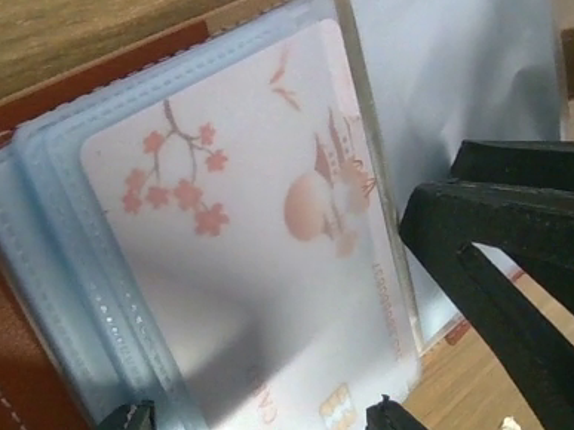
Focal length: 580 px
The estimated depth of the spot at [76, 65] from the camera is 3 in.
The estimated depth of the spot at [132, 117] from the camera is 3 in.
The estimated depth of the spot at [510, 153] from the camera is 6 in.
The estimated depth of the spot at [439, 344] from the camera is 7 in.
